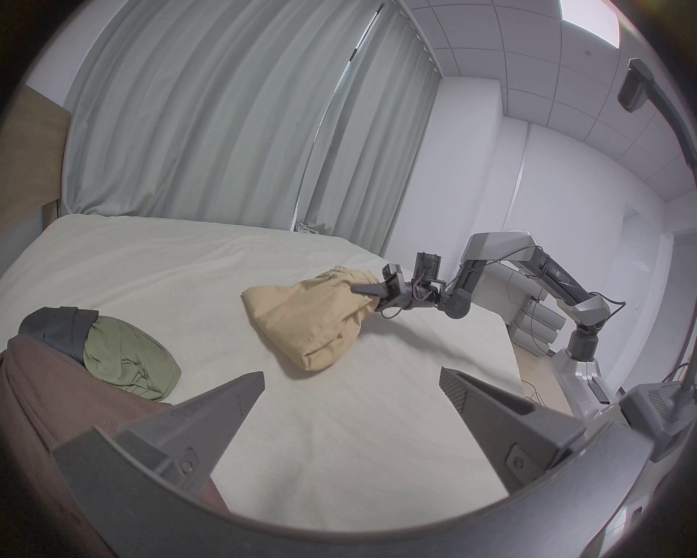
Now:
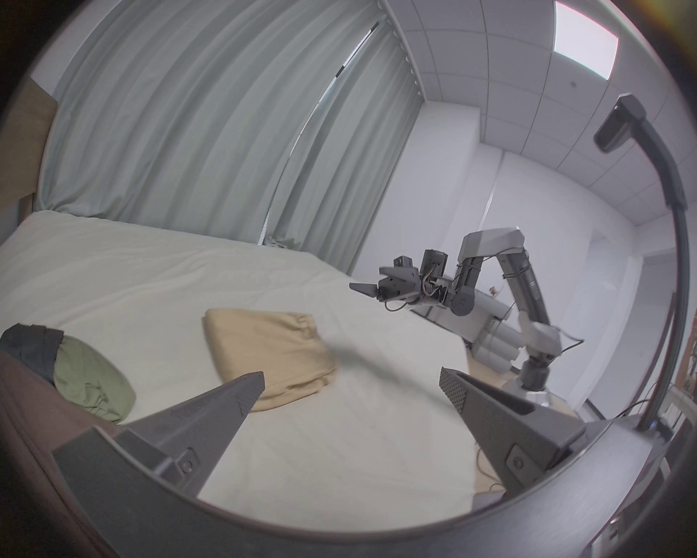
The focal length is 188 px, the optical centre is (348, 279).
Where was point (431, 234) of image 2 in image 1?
[461, 212]
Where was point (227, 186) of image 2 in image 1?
[255, 176]
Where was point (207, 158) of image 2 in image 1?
[233, 149]
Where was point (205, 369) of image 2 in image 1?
[252, 341]
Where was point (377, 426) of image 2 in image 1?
[433, 397]
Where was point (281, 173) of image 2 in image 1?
[307, 159]
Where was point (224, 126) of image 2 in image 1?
[246, 117]
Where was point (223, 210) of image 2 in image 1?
[253, 199]
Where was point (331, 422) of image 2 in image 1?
[387, 392]
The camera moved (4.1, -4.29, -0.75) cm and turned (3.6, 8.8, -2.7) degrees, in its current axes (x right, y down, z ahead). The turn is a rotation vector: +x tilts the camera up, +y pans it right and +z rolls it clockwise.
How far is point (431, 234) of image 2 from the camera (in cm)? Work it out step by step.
Match in image 1: (461, 212)
Lens distortion: too large to triangulate
Depth by eye ≈ 205.1 cm
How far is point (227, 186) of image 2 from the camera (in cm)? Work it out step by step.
Match in image 1: (255, 176)
Lens distortion: too large to triangulate
Depth by eye ≈ 92.2 cm
